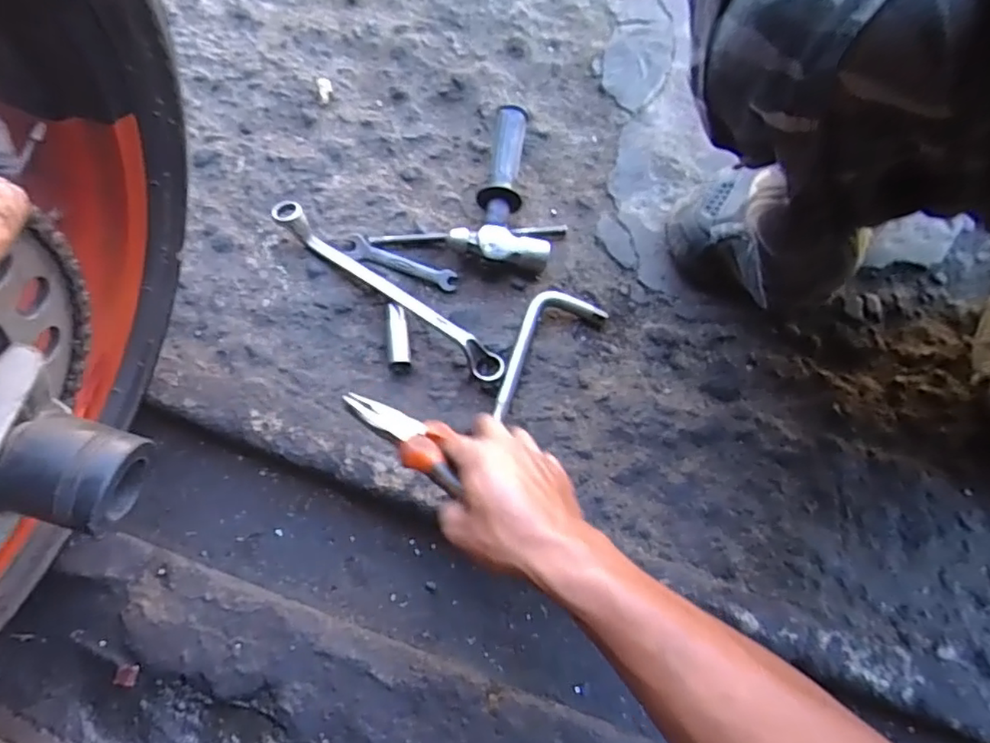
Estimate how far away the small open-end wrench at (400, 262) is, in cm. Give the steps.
Opposite edges: (353, 245), (456, 286)
True size across the line of sight ≈ 11.7 cm
Size in the image = sqrt((456 - 353)^2 + (286 - 245)^2) = 111 px
Focal length ≈ 610 px
Distance = focal length * true size / size in the image = 610 * 11.7 / 111 = 64.3 cm
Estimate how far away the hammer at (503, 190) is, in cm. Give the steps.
Opposite edges: (521, 107), (465, 251)
True size across the line of sight ≈ 17.1 cm
Size in the image = sqrt((521 - 465)^2 + (251 - 107)^2) = 155 px
Distance = focal length * true size / size in the image = 610 * 17.1 / 155 = 67.3 cm
